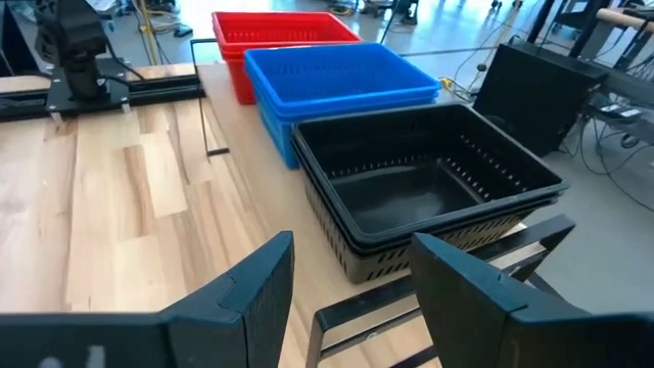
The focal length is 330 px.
The point at (185, 59) lies at roughly 289.5 cm from the camera.
From the lens, the point at (278, 47) is about 33.0 cm away.
A string stretched from the point at (453, 91) to the point at (567, 55) would measure 84.0 cm.
